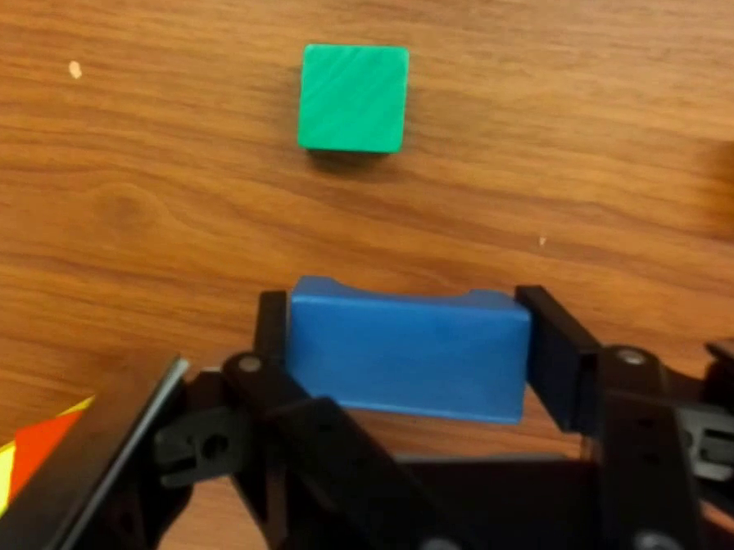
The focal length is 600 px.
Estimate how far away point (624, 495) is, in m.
0.077
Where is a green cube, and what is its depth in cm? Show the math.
Location: (354, 76)
Endpoints: (350, 150), (355, 46)
Size in pixels = √((355 - 350)² + (150 - 46)²) = 104 px
Real size ≈ 3.1 cm
Depth = focal length × real size / size in pixels = 600 × 3.1 / 104 = 17.9 cm
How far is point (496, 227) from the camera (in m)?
0.213
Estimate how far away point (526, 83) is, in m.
0.205
